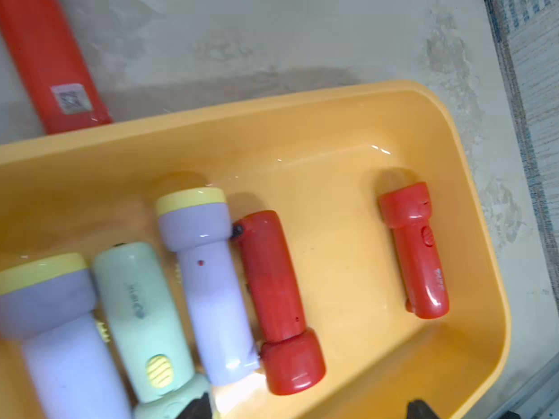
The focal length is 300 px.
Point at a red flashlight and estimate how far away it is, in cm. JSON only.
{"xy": [293, 360], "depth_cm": 20.5}
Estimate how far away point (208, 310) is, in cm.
19.0
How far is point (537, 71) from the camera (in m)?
0.447
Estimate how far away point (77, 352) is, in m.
0.159
